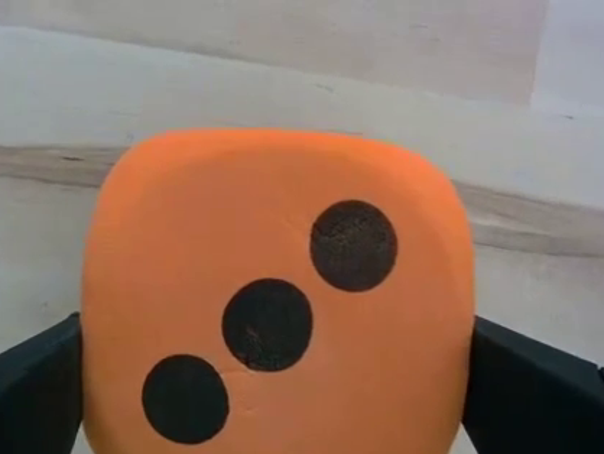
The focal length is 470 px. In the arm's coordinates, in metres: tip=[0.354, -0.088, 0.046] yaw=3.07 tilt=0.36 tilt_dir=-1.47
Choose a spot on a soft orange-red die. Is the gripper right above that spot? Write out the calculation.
Soft orange-red die: at (270, 318)
Spot straight below the gripper: (279, 337)
Gap right in the image ~ -0.001 m
Gap up in the image ~ 0.006 m
Image right, in the arm's axes = (cos(yaw), sin(yaw)) = (cos(3.07), sin(3.07)) = (-0.997, 0.072)
Image up, in the arm's axes = (-sin(yaw), cos(yaw)) = (-0.072, -0.997)
Move = gap right * image right + gap up * image up = -0.001 * (-0.997, 0.072) + 0.006 * (-0.072, -0.997) = (0.001, -0.006) m
Target = tip + move = (0.354, -0.088) + (0.001, -0.006) = (0.355, -0.094) m
Length of the move = sqrt(0.001**2 + (-0.006)**2) = 0.006 m
Lined up (within 0.02 m)? 0.006 < 0.02, so yes
